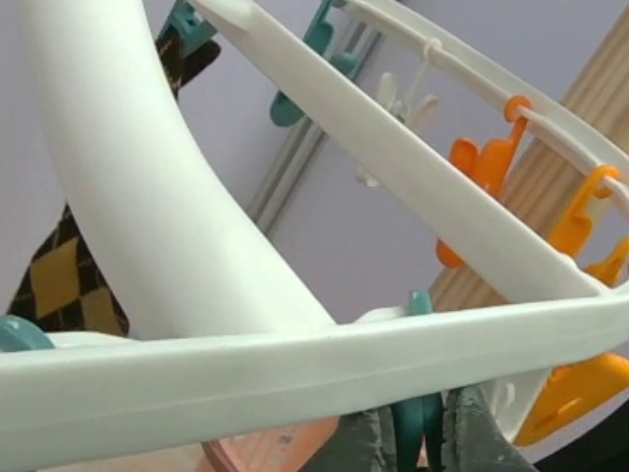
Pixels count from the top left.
**Estimate how far from the lens the spot at pixel (0, 433) is.
(A) 49 mm
(B) 95 mm**
B

**Give the 3D distance separating the spot at pixel (544, 149) and the spot at pixel (330, 389).
(A) 187 mm
(B) 67 mm
(C) 112 mm
(D) 311 mm**
A

**What's the 3D distance the spot at pixel (144, 366) to the spot at pixel (607, 57)?
(A) 132 mm
(B) 233 mm**
B

**For the log: distance between the spot at pixel (556, 197) and the spot at pixel (0, 433)?
(A) 217 mm
(B) 457 mm**
A

**Which one is closer to the lens, the spot at pixel (544, 149) or the spot at pixel (144, 366), in this image?
(A) the spot at pixel (144, 366)
(B) the spot at pixel (544, 149)**
A

**What's the distance to the spot at pixel (556, 197) from the camera position?
(A) 145 mm
(B) 486 mm
(C) 889 mm
(D) 265 mm**
D

**the depth at the spot at pixel (330, 389)?
(A) 82 mm
(B) 115 mm
(C) 161 mm
(D) 58 mm**
B

**Looking at this photo, is the spot at pixel (607, 57) or the spot at pixel (175, 190) farther from where the picture was taken?
(A) the spot at pixel (175, 190)
(B) the spot at pixel (607, 57)**
B

